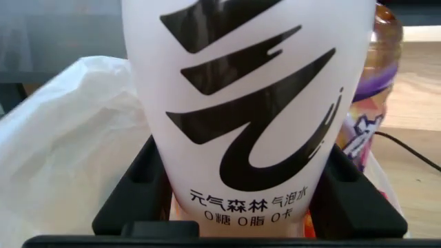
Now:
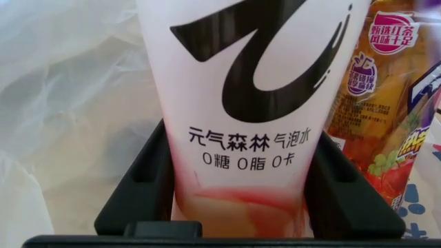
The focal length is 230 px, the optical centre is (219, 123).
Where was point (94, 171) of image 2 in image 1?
[88, 222]
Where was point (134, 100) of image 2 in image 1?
[123, 154]
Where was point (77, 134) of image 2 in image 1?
[73, 190]
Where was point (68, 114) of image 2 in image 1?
[66, 174]
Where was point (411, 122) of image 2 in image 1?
hidden
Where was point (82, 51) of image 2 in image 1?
[79, 122]
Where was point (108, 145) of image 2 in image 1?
[100, 196]
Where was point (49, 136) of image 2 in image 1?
[50, 196]
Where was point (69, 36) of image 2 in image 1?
[69, 114]
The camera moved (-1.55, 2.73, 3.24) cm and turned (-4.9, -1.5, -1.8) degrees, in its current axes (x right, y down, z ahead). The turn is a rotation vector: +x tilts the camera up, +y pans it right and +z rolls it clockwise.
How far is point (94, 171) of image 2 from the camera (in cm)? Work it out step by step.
Same point in image 1: (88, 222)
Lens distortion: small
Without the rotation = (88, 222) rotated by (4.9, 1.5, 1.8) degrees = (97, 194)
Disparity in y = 194 - 171 = 23 px
Pixels from centre = 194 - 123 = 71 px
Depth = (focal length * move down - pixels from centre * move ahead) / disparity = (230 * 2.73 - 71 * 3.24) / 23 = (627.9 - 230.04) / 23 = 397.86 / 23 = 17.3 cm
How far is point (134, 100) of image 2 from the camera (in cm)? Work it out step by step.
Same point in image 1: (123, 154)
Lens distortion: small
Without the rotation = (123, 154) rotated by (4.9, 1.5, 1.8) degrees = (130, 131)
Disparity in y = 131 - 100 = 31 px
Pixels from centre = 131 - 123 = 8 px
Depth = (focal length * move down - pixels from centre * move ahead) / disparity = (230 * 2.73 - 8 * 3.24) / 31 = (627.9 - 25.92) / 31 = 601.98 / 31 = 19.4 cm
